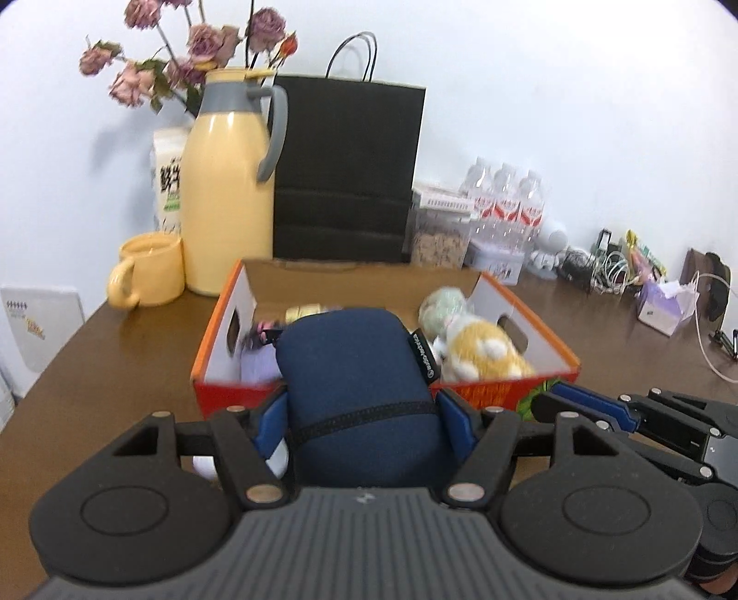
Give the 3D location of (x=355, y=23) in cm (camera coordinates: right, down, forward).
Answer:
(-2.0, -54.8, 49.4)

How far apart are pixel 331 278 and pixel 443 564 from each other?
405 millimetres

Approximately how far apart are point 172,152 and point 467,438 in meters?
0.548

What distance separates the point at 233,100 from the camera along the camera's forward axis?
0.362 m

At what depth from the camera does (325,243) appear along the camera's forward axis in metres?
0.592

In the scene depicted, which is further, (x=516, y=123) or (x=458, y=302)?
(x=516, y=123)

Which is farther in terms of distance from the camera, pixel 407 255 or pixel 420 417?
pixel 407 255

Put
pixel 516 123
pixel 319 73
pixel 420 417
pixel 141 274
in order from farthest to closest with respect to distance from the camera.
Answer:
1. pixel 516 123
2. pixel 319 73
3. pixel 141 274
4. pixel 420 417

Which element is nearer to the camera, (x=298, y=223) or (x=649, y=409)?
(x=649, y=409)

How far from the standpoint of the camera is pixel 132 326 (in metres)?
0.365

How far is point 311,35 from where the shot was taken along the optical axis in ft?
1.639

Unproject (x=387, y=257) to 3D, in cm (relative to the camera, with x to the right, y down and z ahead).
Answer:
(3.8, -9.0, 61.2)

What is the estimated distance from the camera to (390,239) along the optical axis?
59.7 cm

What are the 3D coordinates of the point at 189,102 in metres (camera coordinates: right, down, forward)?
(-0.293, -0.341, 0.440)

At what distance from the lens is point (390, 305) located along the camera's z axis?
0.470m

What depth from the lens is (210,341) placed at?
0.815 ft

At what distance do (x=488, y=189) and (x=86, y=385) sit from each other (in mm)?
738

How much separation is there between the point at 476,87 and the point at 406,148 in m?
0.252

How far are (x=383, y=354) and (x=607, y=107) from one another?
898 millimetres

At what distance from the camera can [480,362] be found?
28.8cm

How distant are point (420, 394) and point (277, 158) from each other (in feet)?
1.193

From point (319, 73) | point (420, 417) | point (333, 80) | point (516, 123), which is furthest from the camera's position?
point (516, 123)

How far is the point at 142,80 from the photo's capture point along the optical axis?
1.092 ft
